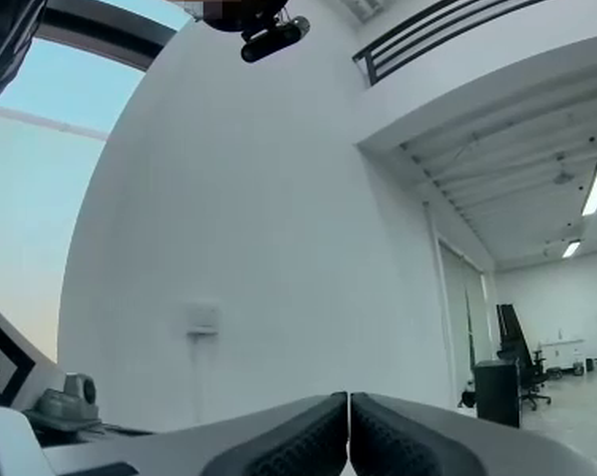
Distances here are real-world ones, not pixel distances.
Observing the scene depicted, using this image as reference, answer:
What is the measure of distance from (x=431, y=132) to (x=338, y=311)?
154.1cm

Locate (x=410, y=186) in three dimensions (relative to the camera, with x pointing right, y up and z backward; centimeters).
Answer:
(94.4, 47.2, -192.4)

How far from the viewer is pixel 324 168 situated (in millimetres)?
1227

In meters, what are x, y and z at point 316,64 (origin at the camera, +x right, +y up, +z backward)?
(0.079, 1.226, -1.551)

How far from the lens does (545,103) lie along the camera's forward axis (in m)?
1.063

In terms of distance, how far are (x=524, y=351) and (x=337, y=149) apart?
4830 mm

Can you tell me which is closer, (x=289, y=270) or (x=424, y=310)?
(x=289, y=270)

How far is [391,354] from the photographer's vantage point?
1.112 metres

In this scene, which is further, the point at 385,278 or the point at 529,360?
the point at 529,360

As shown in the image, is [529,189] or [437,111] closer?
[437,111]

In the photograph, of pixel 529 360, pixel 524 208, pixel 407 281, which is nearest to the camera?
pixel 407 281

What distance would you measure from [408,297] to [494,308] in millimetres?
3970

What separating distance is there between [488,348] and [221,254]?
4808mm

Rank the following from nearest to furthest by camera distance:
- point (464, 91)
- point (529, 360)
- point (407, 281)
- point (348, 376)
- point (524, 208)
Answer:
1. point (348, 376)
2. point (464, 91)
3. point (407, 281)
4. point (524, 208)
5. point (529, 360)

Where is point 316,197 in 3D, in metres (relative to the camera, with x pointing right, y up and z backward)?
(0.081, 0.188, -1.116)

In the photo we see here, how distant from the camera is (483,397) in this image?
1.396 m

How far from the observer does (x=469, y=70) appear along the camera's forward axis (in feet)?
3.151

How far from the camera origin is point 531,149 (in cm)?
145.7

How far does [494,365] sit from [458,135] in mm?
1974

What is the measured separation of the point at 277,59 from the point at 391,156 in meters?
0.982

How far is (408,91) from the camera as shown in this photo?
125.6cm

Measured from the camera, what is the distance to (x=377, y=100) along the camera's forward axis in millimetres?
1447

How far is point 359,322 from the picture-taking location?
103.7 cm
